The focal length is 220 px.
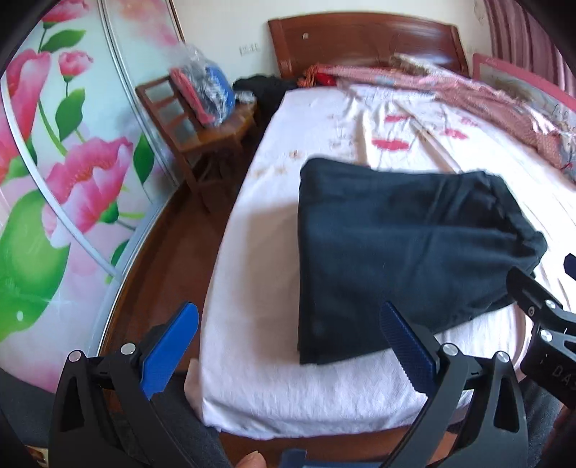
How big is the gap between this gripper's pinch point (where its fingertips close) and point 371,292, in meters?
0.092

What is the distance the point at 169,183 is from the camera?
1.326 meters

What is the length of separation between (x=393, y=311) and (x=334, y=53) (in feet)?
6.471

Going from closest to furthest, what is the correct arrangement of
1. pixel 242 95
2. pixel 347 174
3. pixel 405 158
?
pixel 347 174
pixel 405 158
pixel 242 95

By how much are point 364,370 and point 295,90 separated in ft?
4.918

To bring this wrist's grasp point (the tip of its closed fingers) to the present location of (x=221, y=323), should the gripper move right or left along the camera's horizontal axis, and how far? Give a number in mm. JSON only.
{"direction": "left", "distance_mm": 82}

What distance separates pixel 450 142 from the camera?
0.445 metres

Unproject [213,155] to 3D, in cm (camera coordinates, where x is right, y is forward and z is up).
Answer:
(-50.0, 135.6, 58.0)

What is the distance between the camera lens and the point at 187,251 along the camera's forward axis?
3.759 feet

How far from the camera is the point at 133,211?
101.8 cm

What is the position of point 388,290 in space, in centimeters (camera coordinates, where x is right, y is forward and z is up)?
(9.0, 17.8, -4.3)

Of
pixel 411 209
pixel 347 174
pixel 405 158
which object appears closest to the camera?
pixel 411 209

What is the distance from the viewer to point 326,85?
44.76 inches

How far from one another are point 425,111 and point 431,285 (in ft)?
2.781

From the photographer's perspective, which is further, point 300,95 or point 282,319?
point 300,95

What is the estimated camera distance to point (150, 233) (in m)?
1.118

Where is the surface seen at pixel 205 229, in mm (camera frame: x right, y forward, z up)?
(-481, 1236, 71)

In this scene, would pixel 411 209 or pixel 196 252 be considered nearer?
pixel 411 209

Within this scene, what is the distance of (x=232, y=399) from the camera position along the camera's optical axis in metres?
0.194

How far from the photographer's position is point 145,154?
43.15 inches

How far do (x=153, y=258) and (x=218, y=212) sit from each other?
49.3 cm

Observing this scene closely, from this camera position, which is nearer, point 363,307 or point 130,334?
point 363,307

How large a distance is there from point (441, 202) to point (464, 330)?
0.514ft

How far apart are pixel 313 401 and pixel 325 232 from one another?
0.591ft

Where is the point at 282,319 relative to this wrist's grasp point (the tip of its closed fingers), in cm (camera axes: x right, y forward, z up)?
(-0.6, 11.4, -5.5)

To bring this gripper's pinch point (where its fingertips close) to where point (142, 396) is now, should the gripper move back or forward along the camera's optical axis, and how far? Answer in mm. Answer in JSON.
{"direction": "back", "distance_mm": 89}

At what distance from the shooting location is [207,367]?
22.0 centimetres
